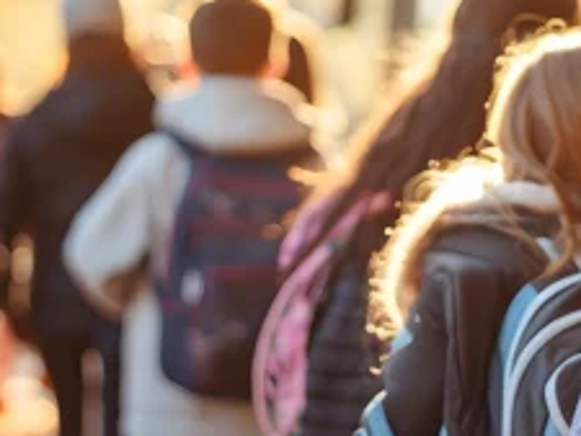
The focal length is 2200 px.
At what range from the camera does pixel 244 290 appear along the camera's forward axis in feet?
16.6

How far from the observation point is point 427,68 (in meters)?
3.91

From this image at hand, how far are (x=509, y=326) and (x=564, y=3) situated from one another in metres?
1.10

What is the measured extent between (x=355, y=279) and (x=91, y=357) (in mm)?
3018

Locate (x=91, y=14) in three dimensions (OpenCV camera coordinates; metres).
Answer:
(-0.56, -0.58, 6.24)

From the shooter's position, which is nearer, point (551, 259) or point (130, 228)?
point (551, 259)

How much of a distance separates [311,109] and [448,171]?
5.73ft

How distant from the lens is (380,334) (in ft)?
12.6

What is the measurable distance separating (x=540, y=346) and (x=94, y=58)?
360 cm

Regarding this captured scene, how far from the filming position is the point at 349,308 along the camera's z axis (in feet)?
13.2

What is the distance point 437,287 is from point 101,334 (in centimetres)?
314

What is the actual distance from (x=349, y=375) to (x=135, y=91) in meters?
2.49

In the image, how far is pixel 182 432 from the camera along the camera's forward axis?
5.40 m

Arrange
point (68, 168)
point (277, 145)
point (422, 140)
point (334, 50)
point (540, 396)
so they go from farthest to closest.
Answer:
point (334, 50) → point (68, 168) → point (277, 145) → point (422, 140) → point (540, 396)

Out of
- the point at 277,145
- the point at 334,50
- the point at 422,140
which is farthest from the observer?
the point at 334,50

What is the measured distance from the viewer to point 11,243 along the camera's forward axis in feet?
22.2

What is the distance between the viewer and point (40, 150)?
641cm

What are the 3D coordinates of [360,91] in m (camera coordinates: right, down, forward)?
(1.31, -2.38, 41.43)

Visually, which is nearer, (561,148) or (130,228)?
(561,148)

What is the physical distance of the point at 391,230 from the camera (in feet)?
12.4

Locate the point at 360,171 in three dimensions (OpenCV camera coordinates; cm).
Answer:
(13, -8, 400)

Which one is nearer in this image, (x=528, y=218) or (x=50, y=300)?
(x=528, y=218)

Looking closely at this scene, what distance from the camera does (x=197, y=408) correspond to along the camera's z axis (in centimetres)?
537
